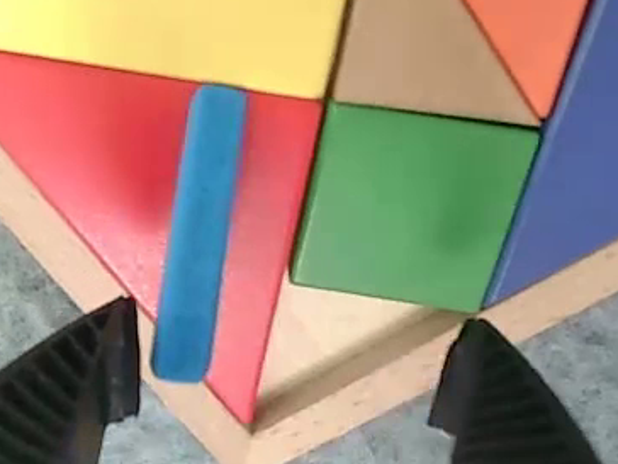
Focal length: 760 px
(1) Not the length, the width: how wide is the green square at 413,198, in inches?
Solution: 1.5in
